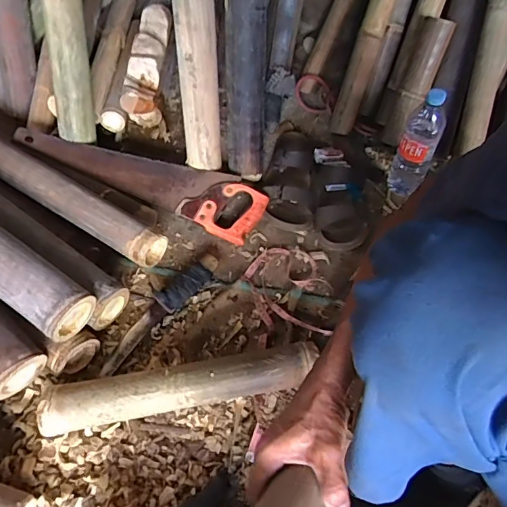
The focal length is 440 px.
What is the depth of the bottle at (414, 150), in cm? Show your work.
Opposite edges: (441, 88), (398, 196)
Actual size: about 22.9 cm
Size in the image = sqrt((441 - 398)^2 + (196 - 88)^2) = 116 px
Distance from the camera = focal length * actual size / size in the image = 440 * 22.9 / 116 = 86.9 cm
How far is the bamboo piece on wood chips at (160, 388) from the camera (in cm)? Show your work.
Opposite edges: (36, 414), (318, 357)
Actual size: about 43.2 cm
Size in the image = sqrt((318 - 36)^2 + (414 - 357)^2) = 288 px
Distance from the camera = focal length * actual size / size in the image = 440 * 43.2 / 288 = 66.0 cm
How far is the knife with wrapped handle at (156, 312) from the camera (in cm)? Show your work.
Opposite edges: (99, 373), (218, 260)
Actual size: about 28.2 cm
Size in the image = sqrt((218 - 99)^2 + (373 - 260)^2) = 164 px
Distance from the camera = focal length * actual size / size in the image = 440 * 28.2 / 164 = 75.7 cm
